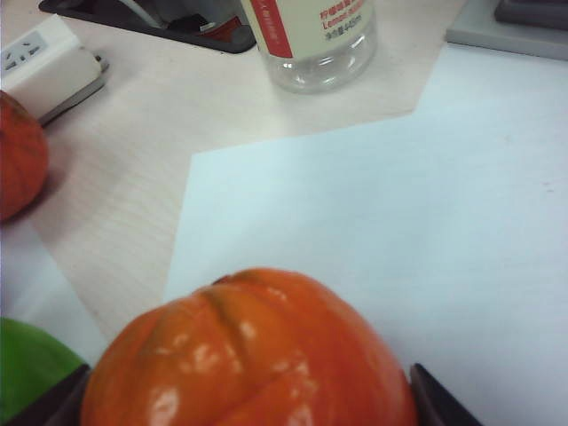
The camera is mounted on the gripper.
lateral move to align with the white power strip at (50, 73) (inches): 5.6 to the left
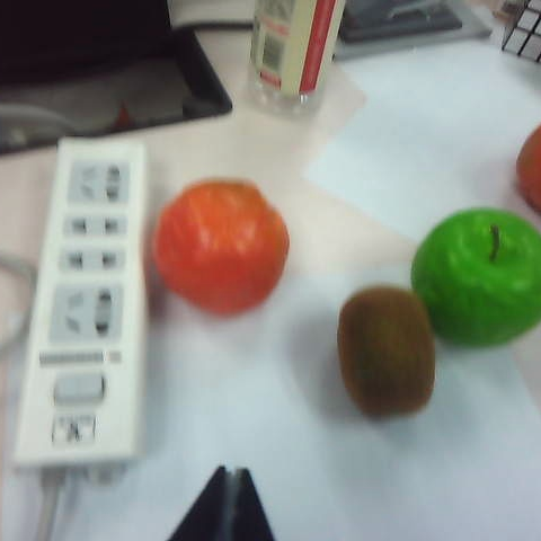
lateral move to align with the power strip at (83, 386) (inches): 3.4 to the left
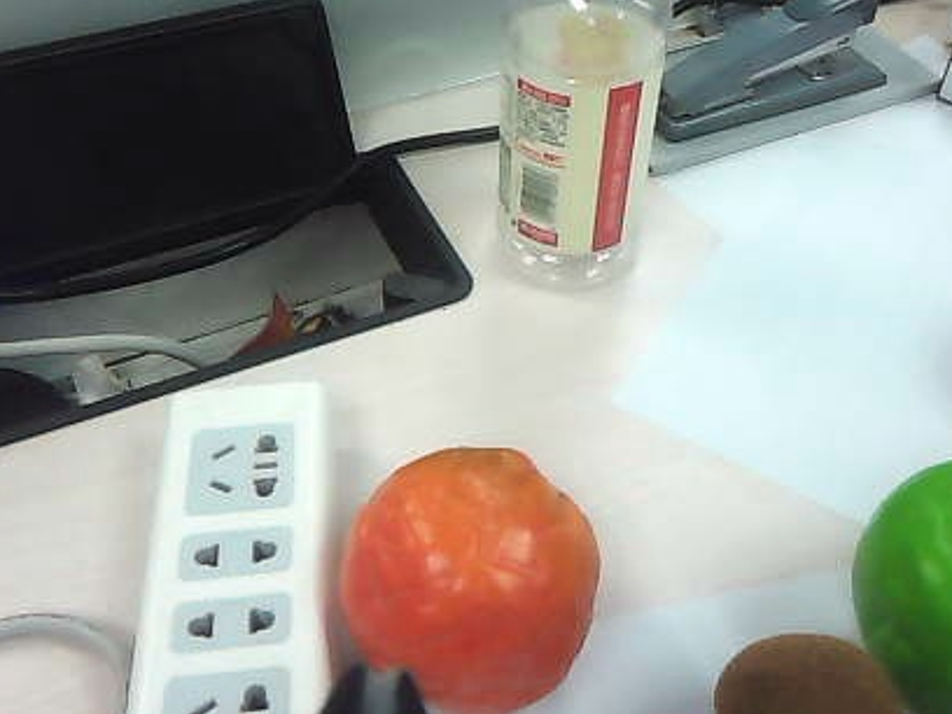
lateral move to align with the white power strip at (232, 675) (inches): 2.5 to the left
